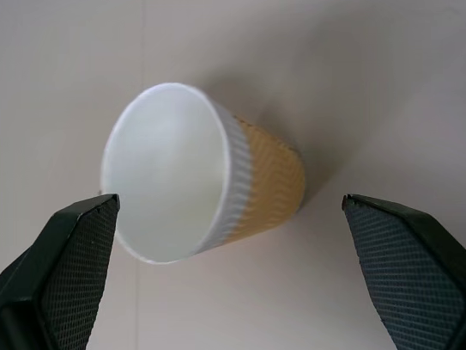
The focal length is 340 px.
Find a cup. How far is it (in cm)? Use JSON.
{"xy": [235, 191], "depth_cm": 11.8}
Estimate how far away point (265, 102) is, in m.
0.207
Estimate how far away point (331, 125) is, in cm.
17.9
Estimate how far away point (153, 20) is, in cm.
28.2
